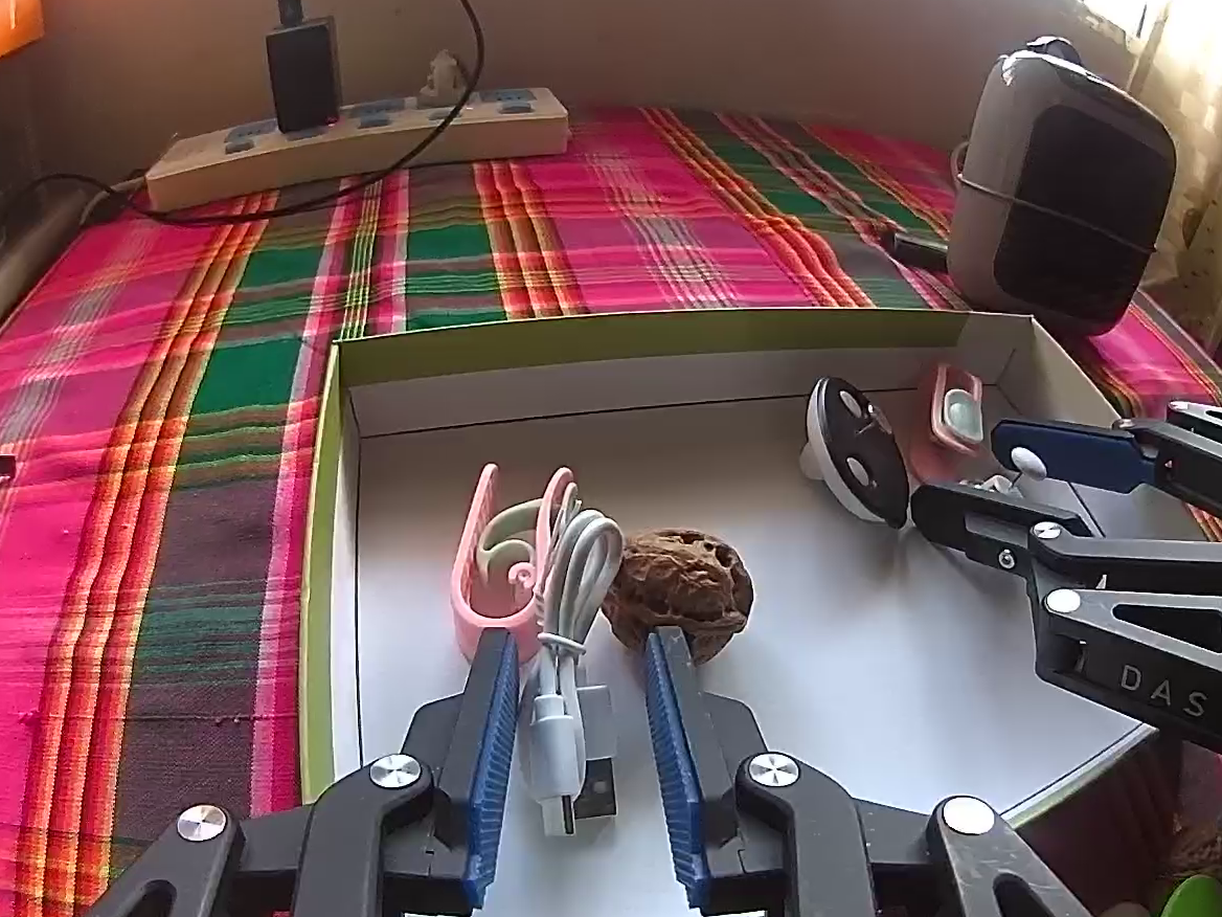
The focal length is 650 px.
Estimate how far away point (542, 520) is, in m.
0.142
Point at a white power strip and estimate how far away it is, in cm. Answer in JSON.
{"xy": [251, 157], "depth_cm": 29.9}
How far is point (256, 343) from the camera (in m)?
0.214
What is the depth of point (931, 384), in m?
0.187
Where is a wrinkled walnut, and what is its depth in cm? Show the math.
Pixel: (686, 578)
Endpoints: (618, 572), (746, 618)
Span in pixels = √((746 - 618)² + (618 - 572)²) = 136 px
Real span ≈ 2.9 cm
Depth = focal length · real span / span in pixels = 650 · 2.9 / 136 = 13.9 cm
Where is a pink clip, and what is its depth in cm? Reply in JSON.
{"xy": [483, 602], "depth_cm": 13.5}
